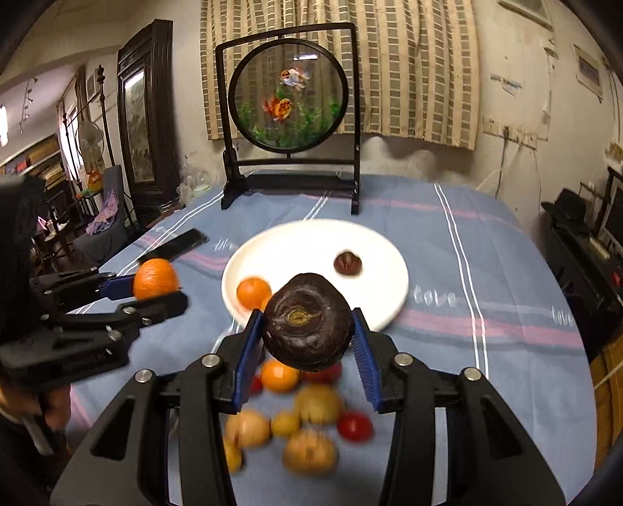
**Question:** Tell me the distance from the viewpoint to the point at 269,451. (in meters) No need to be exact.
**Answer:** 0.16 m

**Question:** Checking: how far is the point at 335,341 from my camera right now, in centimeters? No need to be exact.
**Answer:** 10 cm

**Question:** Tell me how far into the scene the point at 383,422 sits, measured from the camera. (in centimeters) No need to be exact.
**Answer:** 17 cm

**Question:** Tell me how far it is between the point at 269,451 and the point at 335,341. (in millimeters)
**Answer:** 161 mm

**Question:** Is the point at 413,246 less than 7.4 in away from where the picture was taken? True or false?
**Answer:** false

